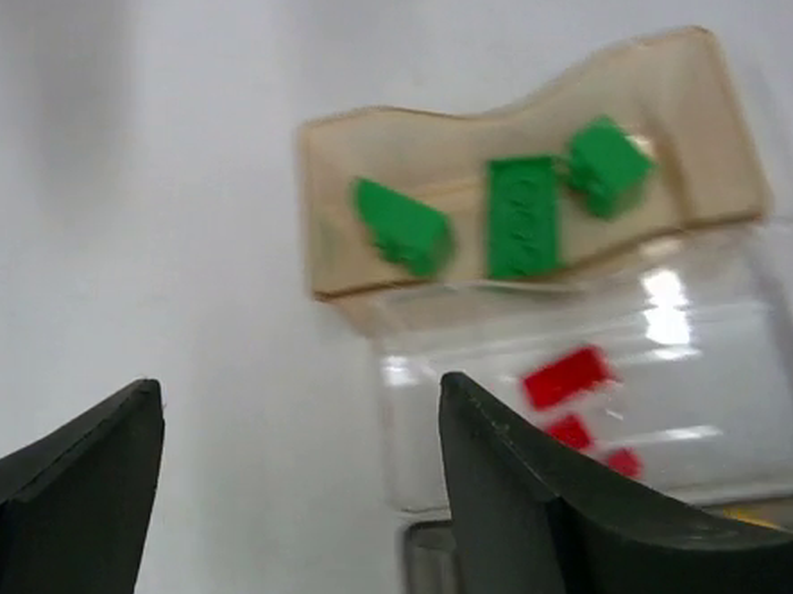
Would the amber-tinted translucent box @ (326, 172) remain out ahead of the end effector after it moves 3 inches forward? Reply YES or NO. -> YES
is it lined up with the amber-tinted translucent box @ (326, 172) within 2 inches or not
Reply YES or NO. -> NO
